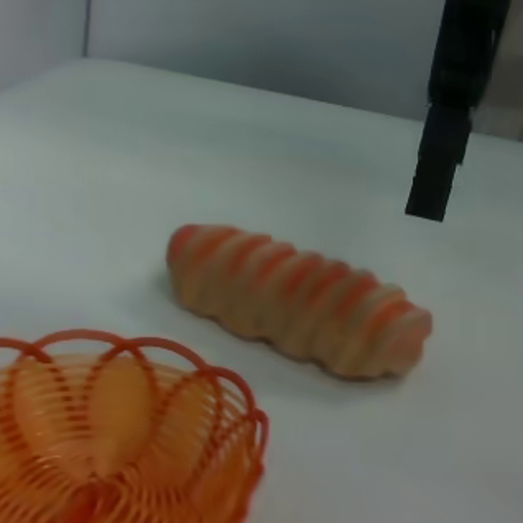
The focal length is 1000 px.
What size is the bread near [301, 303] along its longest edge?
A: 2 inches
B: 3 inches
C: 9 inches
D: 5 inches
Answer: D
How far should the jaws open to grab the bread near [301, 303]? A rough figure will do.
Answer: 2 inches
what depth is the bread near [301, 303] at
A: 9 inches
B: 18 inches
Answer: B
